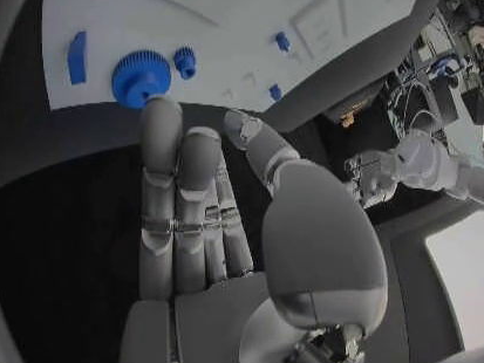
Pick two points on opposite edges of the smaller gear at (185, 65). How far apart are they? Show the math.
Real size ≈ 2.7 cm
Edge pixels: (185, 47), (185, 79)
Size in the image = 79 − 47 = 32 px
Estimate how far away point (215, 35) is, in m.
0.128
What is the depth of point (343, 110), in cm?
150.3
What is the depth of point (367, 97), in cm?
126.4
